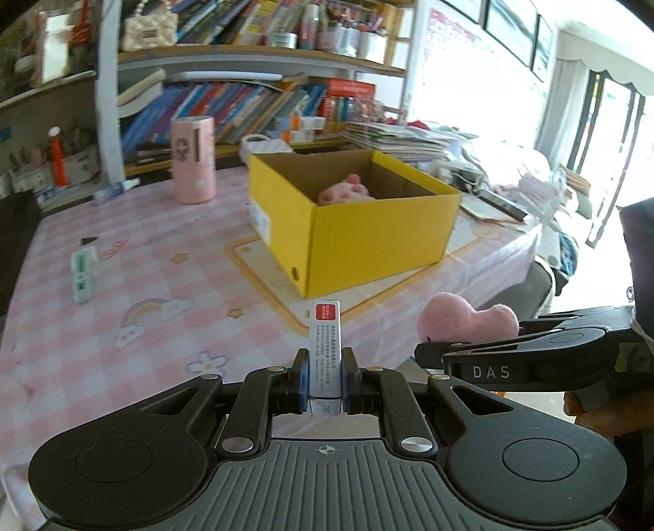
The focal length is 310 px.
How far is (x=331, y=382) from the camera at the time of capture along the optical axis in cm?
11.4

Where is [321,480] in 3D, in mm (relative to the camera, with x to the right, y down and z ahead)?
(-1, 38, 49)

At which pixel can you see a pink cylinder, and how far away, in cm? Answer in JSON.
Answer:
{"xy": [192, 159], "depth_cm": 47.9}

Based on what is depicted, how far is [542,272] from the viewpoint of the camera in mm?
843

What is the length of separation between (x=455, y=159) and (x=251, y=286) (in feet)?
2.777

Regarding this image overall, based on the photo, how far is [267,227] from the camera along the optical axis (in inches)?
16.55

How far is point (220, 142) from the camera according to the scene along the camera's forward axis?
0.758 metres

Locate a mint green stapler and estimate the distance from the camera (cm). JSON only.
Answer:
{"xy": [84, 276], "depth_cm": 29.7}

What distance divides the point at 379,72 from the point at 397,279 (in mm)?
920

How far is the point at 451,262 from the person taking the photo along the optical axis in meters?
0.467

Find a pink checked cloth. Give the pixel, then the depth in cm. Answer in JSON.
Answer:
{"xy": [143, 286], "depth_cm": 33.6}

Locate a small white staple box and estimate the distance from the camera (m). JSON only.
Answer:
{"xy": [324, 347], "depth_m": 0.125}

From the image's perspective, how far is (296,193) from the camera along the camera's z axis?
316mm

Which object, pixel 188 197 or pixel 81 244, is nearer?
pixel 81 244

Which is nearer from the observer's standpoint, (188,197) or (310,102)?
(188,197)

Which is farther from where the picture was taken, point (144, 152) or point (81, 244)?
point (144, 152)

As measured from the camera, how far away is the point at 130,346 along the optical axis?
0.861 feet

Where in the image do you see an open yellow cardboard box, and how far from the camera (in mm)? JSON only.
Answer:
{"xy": [355, 229], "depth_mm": 325}

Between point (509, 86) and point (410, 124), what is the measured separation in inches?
67.04

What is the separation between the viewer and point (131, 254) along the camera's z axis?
0.387m

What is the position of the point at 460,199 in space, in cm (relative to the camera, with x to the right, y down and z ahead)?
(18.6, -11.7, 39.5)

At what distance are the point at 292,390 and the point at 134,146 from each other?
0.788 m
